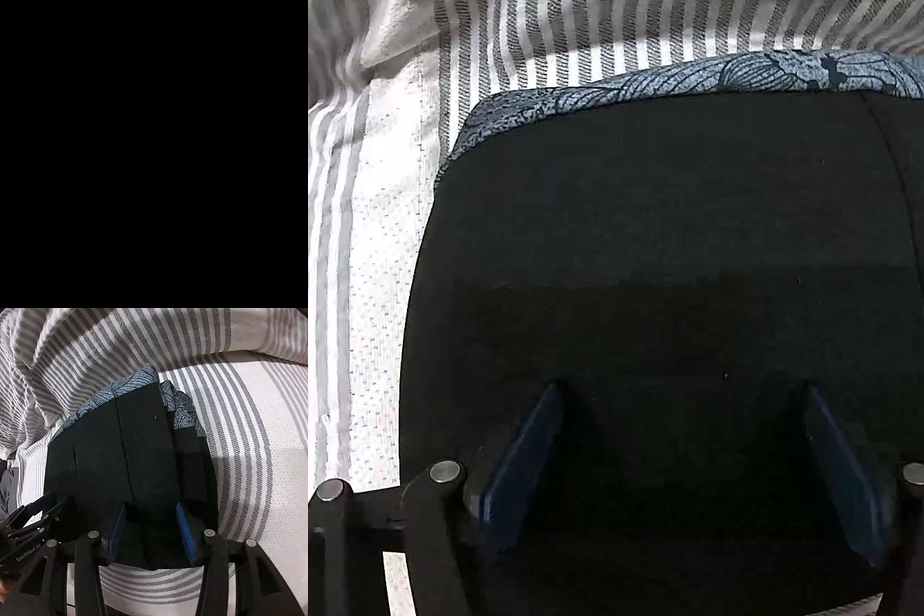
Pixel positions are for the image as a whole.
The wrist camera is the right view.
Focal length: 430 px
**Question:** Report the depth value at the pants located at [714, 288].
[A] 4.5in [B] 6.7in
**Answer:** [A] 4.5in

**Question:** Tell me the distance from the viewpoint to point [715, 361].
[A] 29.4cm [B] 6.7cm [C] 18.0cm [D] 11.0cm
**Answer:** [D] 11.0cm

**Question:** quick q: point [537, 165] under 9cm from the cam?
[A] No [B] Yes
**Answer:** [A] No

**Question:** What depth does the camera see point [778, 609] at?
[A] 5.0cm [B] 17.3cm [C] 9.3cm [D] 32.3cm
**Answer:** [C] 9.3cm

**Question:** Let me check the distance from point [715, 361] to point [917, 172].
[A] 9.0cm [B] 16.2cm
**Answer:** [A] 9.0cm

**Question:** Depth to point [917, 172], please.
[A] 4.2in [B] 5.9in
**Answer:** [A] 4.2in

